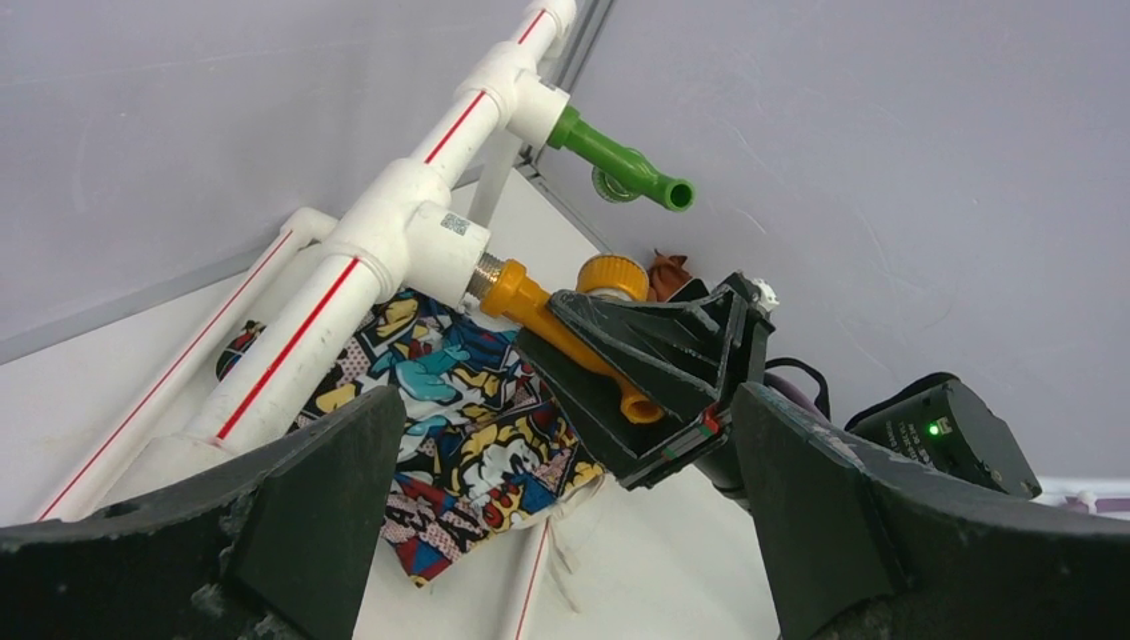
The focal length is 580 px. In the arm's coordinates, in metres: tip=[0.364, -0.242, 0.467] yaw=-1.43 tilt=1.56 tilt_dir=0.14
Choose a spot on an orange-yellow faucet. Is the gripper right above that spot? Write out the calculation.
Orange-yellow faucet: at (609, 276)
Spot straight below the gripper: below the image
Offset right in the image ≈ 0.049 m
Offset up in the image ≈ 0.120 m
Image right, in the arm's axes = (cos(yaw), sin(yaw)) = (cos(-1.43), sin(-1.43)) = (0.140, -0.990)
Image up, in the arm's axes = (-sin(yaw), cos(yaw)) = (0.990, 0.140)
Move = offset right × image right + offset up × image up = 0.049 × (0.140, -0.990) + 0.120 × (0.990, 0.140) = (0.126, -0.032) m
Goal = tip + move = (0.364, -0.242) + (0.126, -0.032) = (0.490, -0.274) m
Distance to move = √(0.126² + (-0.032)²) = 0.130 m
Lined up (within 0.02 m)? 0.130 ≥ 0.02, so no
